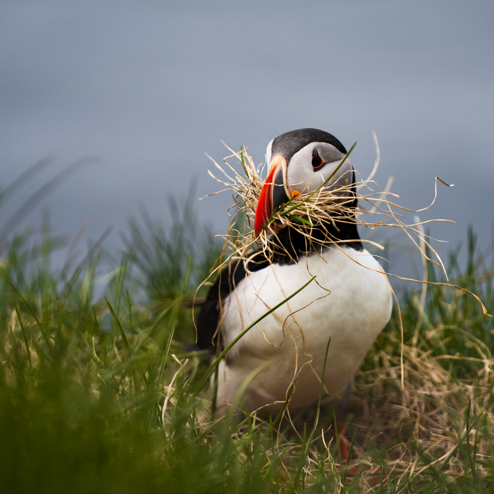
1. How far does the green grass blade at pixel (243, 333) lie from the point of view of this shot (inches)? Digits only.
15.5
